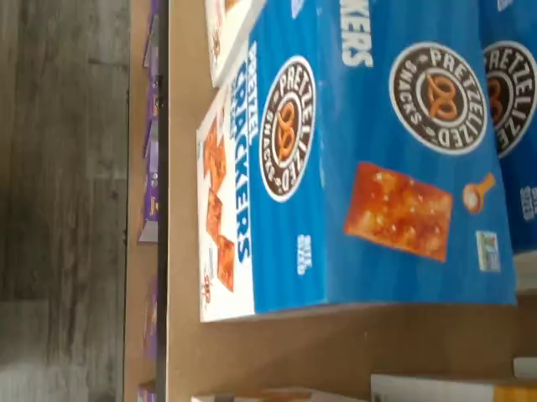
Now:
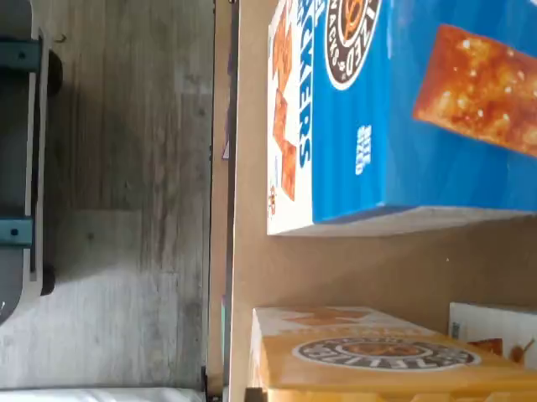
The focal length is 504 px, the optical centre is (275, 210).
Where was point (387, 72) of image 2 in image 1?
[321, 196]
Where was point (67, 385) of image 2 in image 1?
out of view
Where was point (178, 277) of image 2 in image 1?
[88, 369]
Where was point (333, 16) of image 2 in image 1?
[267, 140]
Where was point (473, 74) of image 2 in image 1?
[386, 198]
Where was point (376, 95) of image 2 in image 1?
[313, 212]
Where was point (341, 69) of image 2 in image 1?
[278, 184]
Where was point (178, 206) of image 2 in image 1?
[89, 293]
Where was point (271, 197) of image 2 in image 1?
[205, 286]
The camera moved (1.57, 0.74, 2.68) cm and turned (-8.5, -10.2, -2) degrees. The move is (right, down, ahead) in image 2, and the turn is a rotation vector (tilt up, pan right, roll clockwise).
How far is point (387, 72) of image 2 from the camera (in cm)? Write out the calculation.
In image 1: (321, 196)
Lens distortion: small
Without the rotation = (321, 196) rotated by (8.5, 10.2, 2) degrees = (417, 122)
Disparity in y = 122 - 72 = 50 px
Pixels from centre = 122 - 210 = -88 px
Depth = (focal length × move down - pixels from centre × move ahead) / disparity = (504 × 0.74 - (-88) × 2.68) / 50 = (372.96 - (-235.84)) / 50 = 608.8 / 50 = 12.2 cm
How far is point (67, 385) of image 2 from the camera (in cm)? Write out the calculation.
In image 1: out of view, so can't triangulate
Depth by eye ≈ 96.0 cm
